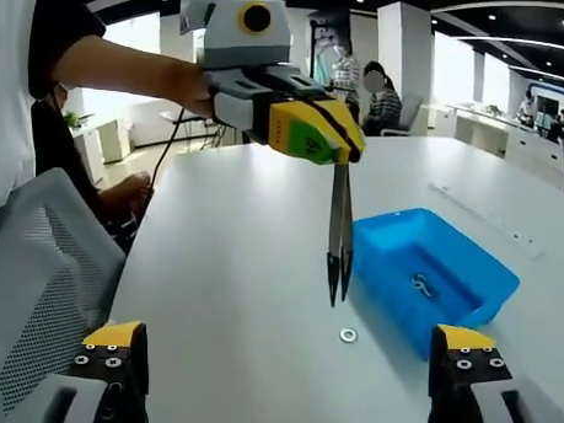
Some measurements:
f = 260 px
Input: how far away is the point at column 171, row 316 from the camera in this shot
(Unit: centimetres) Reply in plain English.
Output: The distance between the lens and the point at column 171, row 316 is 22.3 cm.
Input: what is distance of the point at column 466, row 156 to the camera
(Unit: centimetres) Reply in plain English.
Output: The camera sees the point at column 466, row 156 at a depth of 71.2 cm.
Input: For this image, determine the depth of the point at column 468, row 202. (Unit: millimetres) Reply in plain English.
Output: The point at column 468, row 202 sits 419 mm from the camera.
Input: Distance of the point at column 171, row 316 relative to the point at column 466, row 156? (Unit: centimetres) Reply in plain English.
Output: Taking depth into account, the point at column 466, row 156 and the point at column 171, row 316 are 93.2 cm apart.
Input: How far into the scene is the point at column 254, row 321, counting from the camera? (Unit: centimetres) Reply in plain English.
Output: The point at column 254, row 321 has a depth from the camera of 22.3 cm.
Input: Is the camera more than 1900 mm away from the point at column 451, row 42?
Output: Yes.
